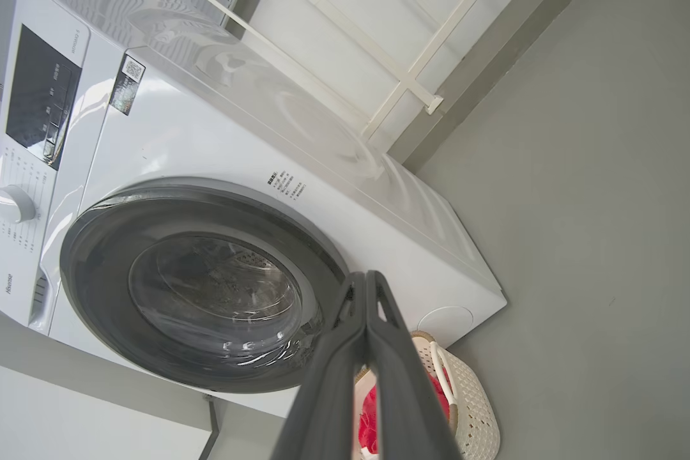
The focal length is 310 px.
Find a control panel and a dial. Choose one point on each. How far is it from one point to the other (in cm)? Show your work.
Control panel: at (43, 96), depth ≈ 37.6 cm
Dial: at (11, 204), depth ≈ 43.8 cm
Offset in the image plane ≈ 16.8 cm
Depth offset = 43.8 − 37.6 = 6.2 cm
Straight-line distance = √(offset in the image plane² + depth offset²) = √(16.8² + 6.2²) = 17.9 cm
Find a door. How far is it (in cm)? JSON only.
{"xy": [202, 294], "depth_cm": 61.8}
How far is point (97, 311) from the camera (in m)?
0.525
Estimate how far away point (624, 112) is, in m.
0.600
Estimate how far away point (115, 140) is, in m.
0.402
